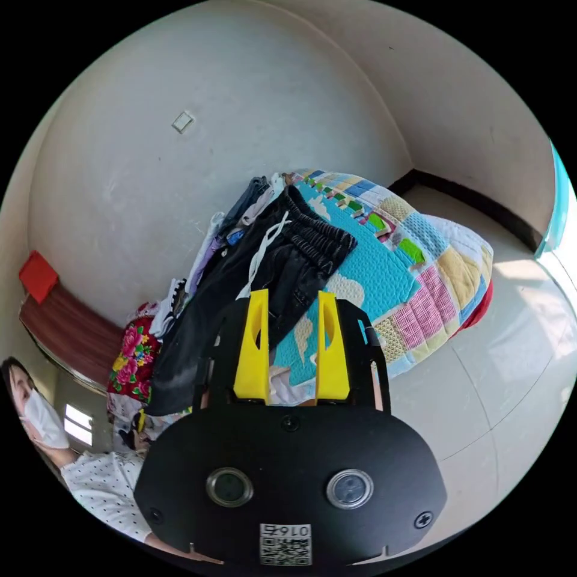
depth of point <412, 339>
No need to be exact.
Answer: Roughly 6 inches.
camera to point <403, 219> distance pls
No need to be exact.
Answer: 8 inches.
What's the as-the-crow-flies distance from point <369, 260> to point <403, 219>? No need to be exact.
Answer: About 3 inches apart.
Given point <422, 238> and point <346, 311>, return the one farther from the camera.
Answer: That's point <422, 238>.
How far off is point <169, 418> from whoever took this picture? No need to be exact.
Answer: That's 18 inches.
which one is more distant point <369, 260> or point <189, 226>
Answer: Point <189, 226> is the farther one.
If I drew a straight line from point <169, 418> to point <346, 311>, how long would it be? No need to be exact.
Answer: Around 32 inches, point to point.
